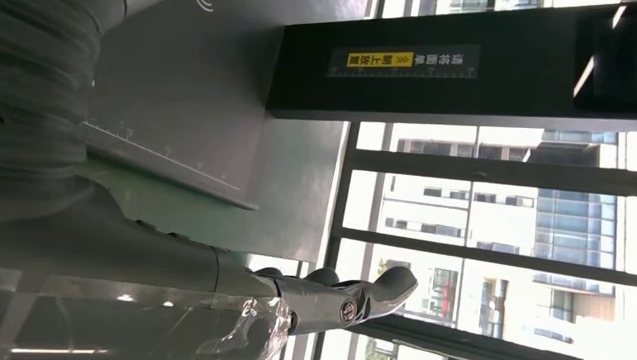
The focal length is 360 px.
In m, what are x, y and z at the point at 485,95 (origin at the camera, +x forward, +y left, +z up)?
(0.431, -0.205, 0.104)

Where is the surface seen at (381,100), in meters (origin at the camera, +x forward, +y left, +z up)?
(0.481, -0.085, 0.108)

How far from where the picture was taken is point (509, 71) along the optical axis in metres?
0.427

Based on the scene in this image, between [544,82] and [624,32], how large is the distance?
9.7 centimetres

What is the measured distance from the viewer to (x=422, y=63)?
1.548 ft

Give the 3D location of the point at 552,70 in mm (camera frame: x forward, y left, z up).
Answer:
(409, -275, 129)

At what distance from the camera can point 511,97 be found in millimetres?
419

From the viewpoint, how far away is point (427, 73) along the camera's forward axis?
465 mm

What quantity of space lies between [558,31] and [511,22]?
55 millimetres

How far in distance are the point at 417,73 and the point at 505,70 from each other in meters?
0.106

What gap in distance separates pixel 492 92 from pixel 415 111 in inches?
3.68

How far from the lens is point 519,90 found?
1.369 feet

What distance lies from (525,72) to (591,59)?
0.068 meters

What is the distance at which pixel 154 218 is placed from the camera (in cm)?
41.3

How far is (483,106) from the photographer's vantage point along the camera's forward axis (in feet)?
1.404

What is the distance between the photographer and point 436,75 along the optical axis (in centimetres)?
46.0

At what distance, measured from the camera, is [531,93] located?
41.1cm

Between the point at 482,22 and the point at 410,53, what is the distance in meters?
0.097
